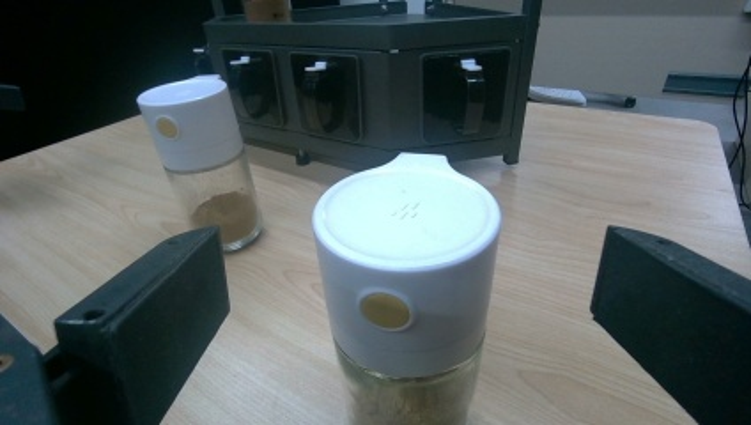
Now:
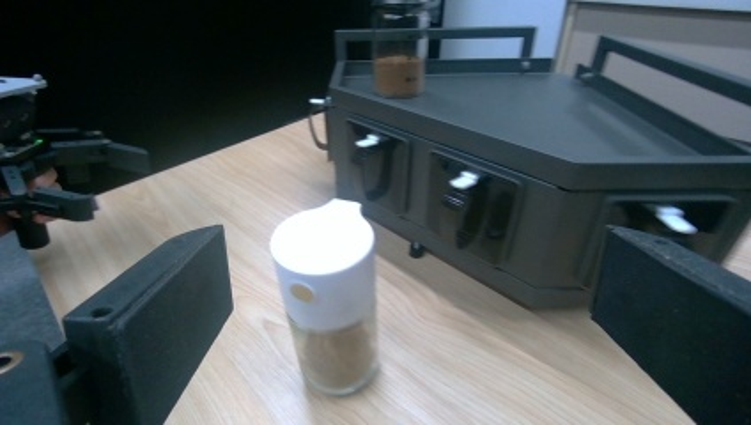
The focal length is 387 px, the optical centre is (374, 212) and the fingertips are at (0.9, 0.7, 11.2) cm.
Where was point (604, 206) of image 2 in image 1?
[420, 62]
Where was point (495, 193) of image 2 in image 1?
[347, 79]
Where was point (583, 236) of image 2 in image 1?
[411, 93]
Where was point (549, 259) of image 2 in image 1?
[394, 119]
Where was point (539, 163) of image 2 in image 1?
[366, 36]
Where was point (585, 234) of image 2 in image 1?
[412, 91]
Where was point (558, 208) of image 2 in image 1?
[387, 69]
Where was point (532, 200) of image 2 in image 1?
[368, 70]
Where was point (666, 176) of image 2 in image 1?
[459, 32]
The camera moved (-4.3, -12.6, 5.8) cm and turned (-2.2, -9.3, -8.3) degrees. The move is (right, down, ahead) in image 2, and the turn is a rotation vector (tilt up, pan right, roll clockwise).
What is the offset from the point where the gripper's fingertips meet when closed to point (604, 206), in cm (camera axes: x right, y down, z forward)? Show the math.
Same point in image 1: (420, 62)
Lens distortion: small
Corrected for the turn = (420, 62) rotated by (2.2, 9.3, 8.3) degrees = (510, 52)
Parallax in y = 52 - 206 = -154 px
Pixels from centre = 52 - 212 = -160 px
Depth = (focal length × move down - pixels from centre × move ahead) / parallax = (387 × (-12.6) - (-160) × 5.8) / (-154) = (-4876.2 - (-928)) / (-154) = -3948.2 / (-154) = 25.6 cm
Right of the camera = (x - centre x) × depth / focal length = (604 - 374) × 25.6 / 387 = 15.2 cm
Down from the camera = (y - centre y) × depth / focal length = (206 - 212) × 25.6 / 387 = -0.4 cm
Offset = (right, down, depth) - fingertips = (15.2, -0.4, 25.6) - (0.9, 0.7, 11.2) = (14.3, -1.1, 14.4) cm
Between the fingers? no
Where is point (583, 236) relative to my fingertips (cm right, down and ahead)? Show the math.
Same point in image 1: (411, 93)
Lens distortion: small
Corrected for the turn = (411, 93) rotated by (2.2, 9.3, 8.3) degrees = (496, 84)
Parallax in y = 84 - 236 = -152 px
Pixels from centre = 84 - 212 = -128 px
Depth = (focal length × move down - pixels from centre × move ahead) / parallax = (387 × (-12.6) - (-128) × 5.8) / (-152) = (-4876.2 - (-742.4)) / (-152) = -4133.8 / (-152) = 27.2 cm
Right of the camera = (x - centre x) × depth / focal length = (583 - 374) × 27.2 / 387 = 14.7 cm
Down from the camera = (y - centre y) × depth / focal length = (236 - 212) × 27.2 / 387 = 1.7 cm
Offset = (right, down, depth) - fingertips = (14.7, 1.7, 27.2) - (0.9, 0.7, 11.2) = (13.8, 1.0, 16.0) cm
Between the fingers? no
